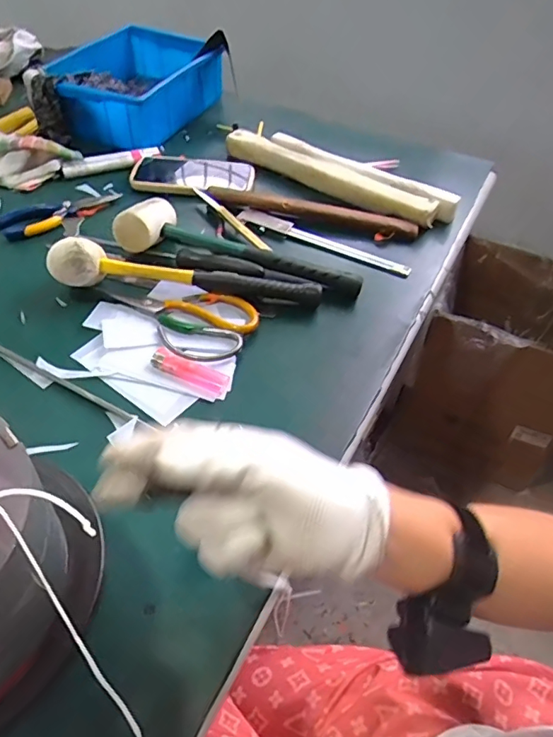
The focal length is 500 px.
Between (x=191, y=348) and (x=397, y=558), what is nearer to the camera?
(x=397, y=558)

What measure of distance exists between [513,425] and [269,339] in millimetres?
871

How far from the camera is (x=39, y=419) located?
1.439 ft

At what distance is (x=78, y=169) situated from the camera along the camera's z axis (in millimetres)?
709

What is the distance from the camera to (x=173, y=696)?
30.8 centimetres

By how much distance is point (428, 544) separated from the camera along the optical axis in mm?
307

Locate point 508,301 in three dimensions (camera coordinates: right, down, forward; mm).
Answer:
(632, -182, 1362)

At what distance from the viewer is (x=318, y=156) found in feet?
2.418

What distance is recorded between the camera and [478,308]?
55.39 inches

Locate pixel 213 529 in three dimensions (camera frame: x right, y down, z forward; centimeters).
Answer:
(-3.6, 9.1, 28.3)

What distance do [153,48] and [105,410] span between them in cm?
77.3

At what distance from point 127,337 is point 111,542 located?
0.696 feet

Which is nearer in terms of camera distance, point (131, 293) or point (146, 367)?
point (146, 367)

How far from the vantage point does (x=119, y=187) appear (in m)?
0.688

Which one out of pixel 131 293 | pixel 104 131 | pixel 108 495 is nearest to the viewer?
pixel 108 495

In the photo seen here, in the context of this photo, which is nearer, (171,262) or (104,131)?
(171,262)

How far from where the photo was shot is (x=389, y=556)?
11.88 inches

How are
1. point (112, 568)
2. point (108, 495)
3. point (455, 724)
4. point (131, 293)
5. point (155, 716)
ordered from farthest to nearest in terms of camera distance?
1. point (131, 293)
2. point (455, 724)
3. point (112, 568)
4. point (155, 716)
5. point (108, 495)

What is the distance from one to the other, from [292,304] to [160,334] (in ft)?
0.478

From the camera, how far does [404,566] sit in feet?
0.993

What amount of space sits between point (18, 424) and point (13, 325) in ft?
0.430

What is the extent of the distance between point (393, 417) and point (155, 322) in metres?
0.808

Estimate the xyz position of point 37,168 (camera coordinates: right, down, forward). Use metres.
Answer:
(-0.336, -0.280, 0.700)
